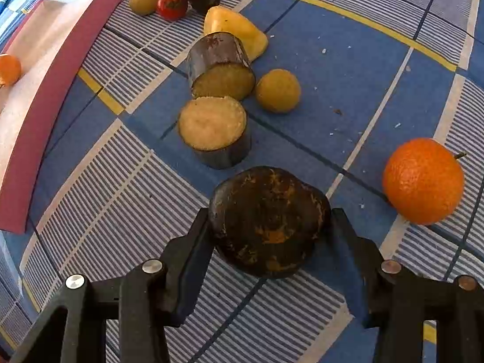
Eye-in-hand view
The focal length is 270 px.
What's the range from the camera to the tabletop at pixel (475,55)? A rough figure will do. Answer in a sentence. From the look of it, the tabletop at pixel (475,55) is 155 mm from the camera.
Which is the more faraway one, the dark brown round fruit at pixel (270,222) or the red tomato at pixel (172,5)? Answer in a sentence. Given the dark brown round fruit at pixel (270,222) and the red tomato at pixel (172,5), the farther one from the lens is the red tomato.
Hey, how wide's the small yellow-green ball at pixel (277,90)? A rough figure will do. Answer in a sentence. The small yellow-green ball at pixel (277,90) has a width of 24 mm.
